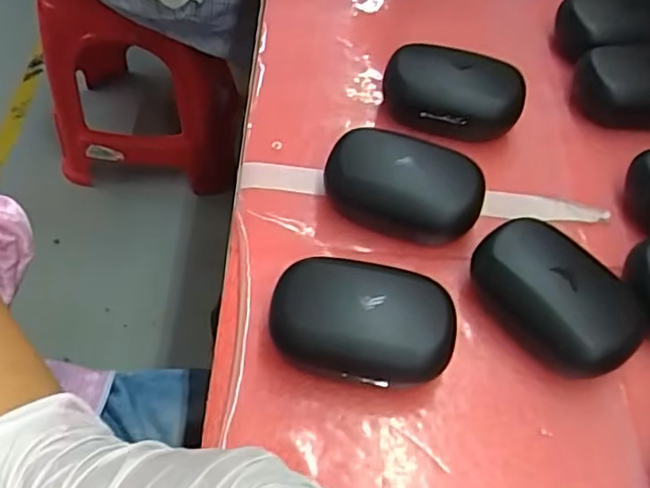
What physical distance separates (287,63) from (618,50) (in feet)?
0.72

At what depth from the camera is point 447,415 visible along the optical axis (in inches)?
11.83

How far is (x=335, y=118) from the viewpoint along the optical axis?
410mm

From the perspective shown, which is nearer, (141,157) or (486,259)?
(486,259)

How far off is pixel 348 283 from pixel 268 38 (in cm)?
23.4

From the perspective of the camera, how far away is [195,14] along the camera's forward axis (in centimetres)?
96.6

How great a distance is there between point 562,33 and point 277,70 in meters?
0.21

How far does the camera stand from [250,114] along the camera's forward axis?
0.41m

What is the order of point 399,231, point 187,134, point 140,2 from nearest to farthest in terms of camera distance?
point 399,231 < point 140,2 < point 187,134

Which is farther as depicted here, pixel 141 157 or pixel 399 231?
pixel 141 157

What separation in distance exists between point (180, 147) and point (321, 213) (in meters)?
1.00

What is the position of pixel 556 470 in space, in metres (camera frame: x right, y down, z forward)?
(0.105, 0.103, 0.288)

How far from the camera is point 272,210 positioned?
14.43 inches

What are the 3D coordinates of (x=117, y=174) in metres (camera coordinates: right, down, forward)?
(-0.443, -0.149, 1.366)

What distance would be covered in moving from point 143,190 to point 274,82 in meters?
1.00

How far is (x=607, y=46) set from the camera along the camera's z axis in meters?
0.41

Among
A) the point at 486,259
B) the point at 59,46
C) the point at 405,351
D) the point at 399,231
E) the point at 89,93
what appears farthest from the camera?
the point at 89,93

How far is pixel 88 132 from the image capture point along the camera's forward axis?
49.17 inches

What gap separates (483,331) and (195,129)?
40.59 inches

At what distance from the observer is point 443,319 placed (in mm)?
290

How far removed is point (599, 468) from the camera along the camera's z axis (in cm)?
29.1

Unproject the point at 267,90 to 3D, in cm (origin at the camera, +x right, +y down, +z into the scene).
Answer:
(-3.9, -10.3, 43.1)

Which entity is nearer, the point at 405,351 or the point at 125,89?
the point at 405,351
